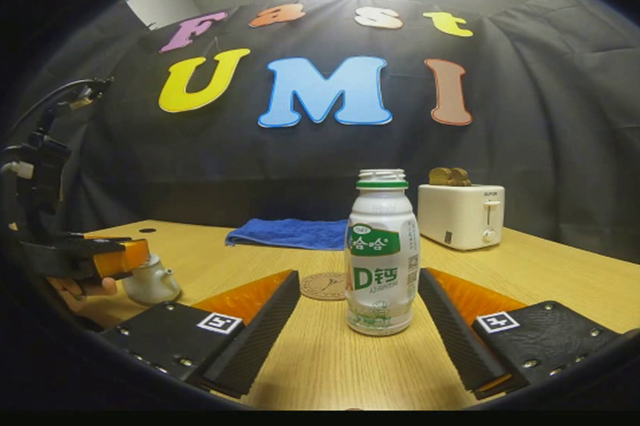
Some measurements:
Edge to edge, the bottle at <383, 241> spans 5.6 centimetres.
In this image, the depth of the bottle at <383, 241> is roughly 17.7 centimetres.
